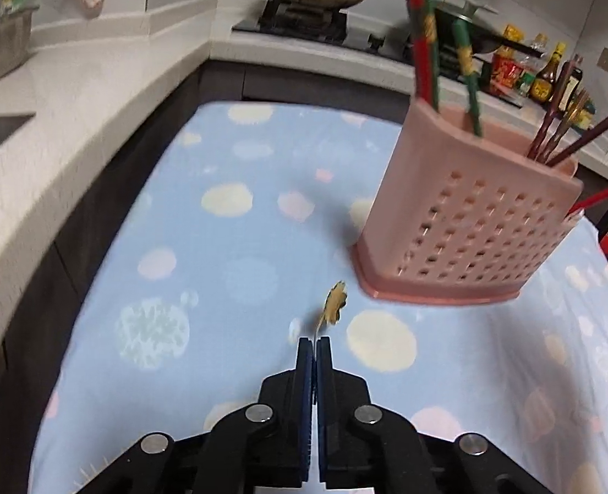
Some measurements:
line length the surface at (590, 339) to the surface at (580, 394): 89 millimeters.
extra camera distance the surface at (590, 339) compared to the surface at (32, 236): 91 millimeters.
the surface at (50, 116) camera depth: 266 millimeters.
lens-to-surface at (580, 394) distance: 220 millimeters.
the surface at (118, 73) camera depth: 364 millimeters.
